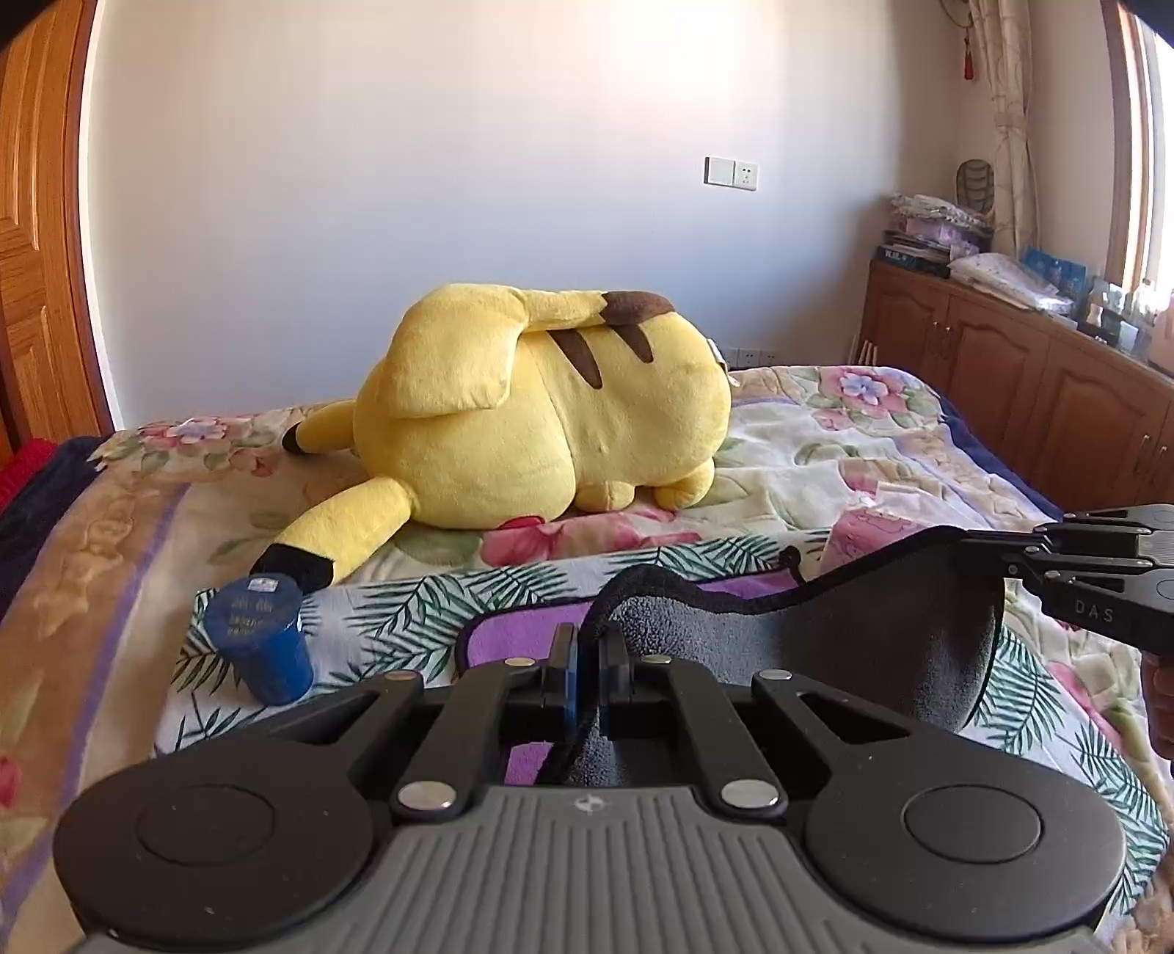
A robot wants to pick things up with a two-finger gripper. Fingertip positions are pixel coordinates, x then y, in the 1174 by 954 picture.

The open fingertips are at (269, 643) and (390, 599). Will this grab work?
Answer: No

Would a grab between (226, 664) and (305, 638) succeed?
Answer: No

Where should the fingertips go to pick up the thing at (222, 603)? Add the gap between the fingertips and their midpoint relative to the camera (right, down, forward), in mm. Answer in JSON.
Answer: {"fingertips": [[204, 664], [324, 619]], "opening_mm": 90, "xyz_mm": [-211, 85, 298]}

